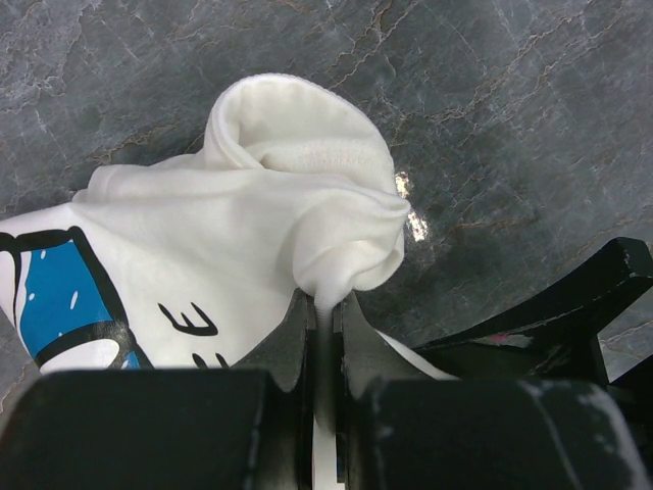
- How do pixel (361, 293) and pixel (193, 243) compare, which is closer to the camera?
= pixel (193, 243)
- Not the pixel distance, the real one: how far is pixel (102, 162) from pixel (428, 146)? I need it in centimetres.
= 18.4
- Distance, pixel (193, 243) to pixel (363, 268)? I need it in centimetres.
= 7.5
